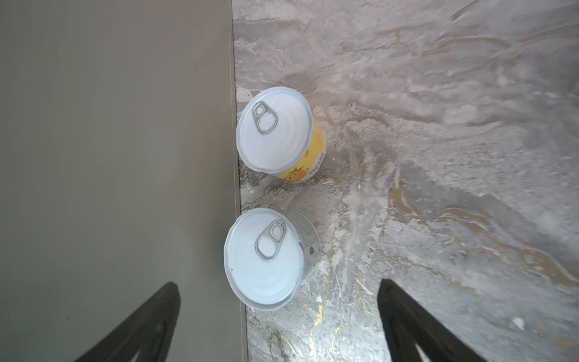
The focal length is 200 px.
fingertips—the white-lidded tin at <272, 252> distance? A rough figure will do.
3 inches

